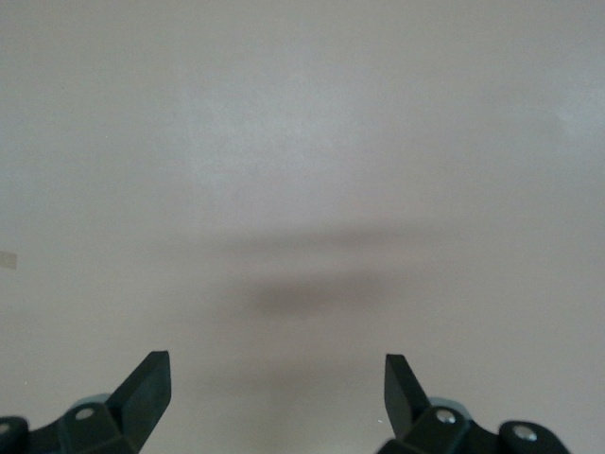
Please tell me the depth of the table near (276,379) as seen from the camera. Round it.
=> approx. 0.57 metres
How far into the scene is the surface at (219,20), counting from the camera? Round it.
=> approx. 0.50 metres
Q: distance between the surface at (512,221) and the surface at (219,20)? Round it.
=> approx. 0.52 metres
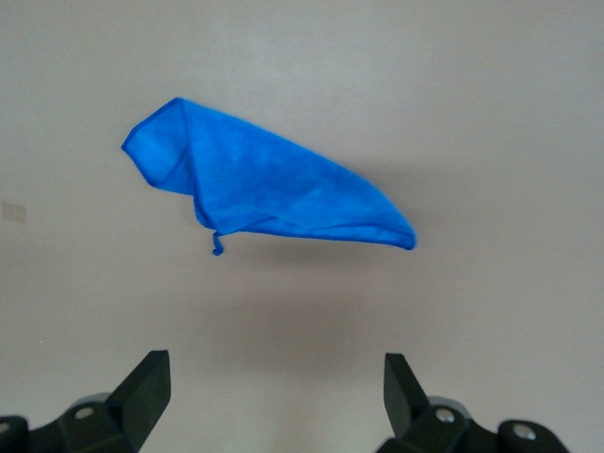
Please tell me the depth of the towel near (260,189) as seen from the camera. Round it.
=> approx. 0.45 metres
How far into the scene is the surface at (85,267), counting from the camera? Round it.
=> approx. 0.49 metres
Q: distance between the surface at (216,204) and the towel near (260,189)? Round it.
=> approx. 0.06 metres
